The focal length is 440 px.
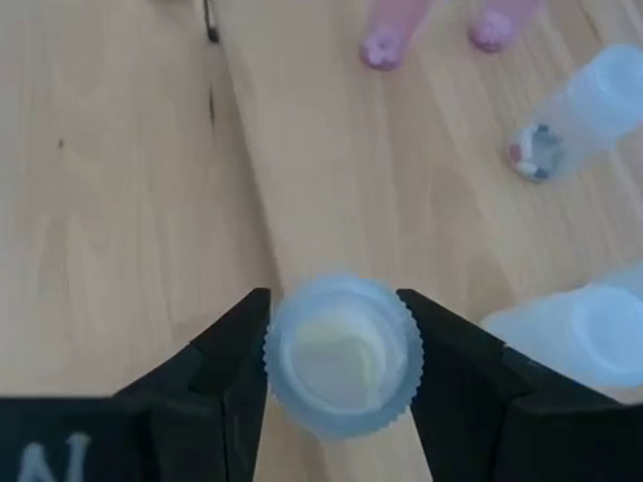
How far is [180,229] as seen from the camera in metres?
0.236

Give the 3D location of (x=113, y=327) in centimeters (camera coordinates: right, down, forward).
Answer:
(-10.6, 4.4, 21.4)

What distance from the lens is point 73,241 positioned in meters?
0.224

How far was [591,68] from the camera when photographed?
18.3 cm

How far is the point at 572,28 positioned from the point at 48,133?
368mm

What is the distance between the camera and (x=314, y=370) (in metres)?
0.081

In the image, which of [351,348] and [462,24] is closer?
[351,348]

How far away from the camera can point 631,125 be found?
183mm

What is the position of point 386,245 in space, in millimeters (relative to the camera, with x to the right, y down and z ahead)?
(30, 2, 205)

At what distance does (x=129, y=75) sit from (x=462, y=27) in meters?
0.202

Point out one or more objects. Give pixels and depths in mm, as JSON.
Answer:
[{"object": "whitish-capped bottle", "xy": [338, 354], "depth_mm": 82}]

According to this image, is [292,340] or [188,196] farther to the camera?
[188,196]

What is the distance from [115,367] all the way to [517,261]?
201 mm

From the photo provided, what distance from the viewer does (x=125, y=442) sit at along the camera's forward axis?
0.034 m

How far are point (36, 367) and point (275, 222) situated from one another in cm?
13.7

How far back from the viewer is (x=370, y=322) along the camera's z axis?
0.276ft

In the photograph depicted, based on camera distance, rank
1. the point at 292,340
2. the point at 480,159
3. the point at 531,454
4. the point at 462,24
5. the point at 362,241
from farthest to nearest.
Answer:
the point at 462,24
the point at 480,159
the point at 362,241
the point at 292,340
the point at 531,454

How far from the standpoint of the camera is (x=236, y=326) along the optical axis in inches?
3.28
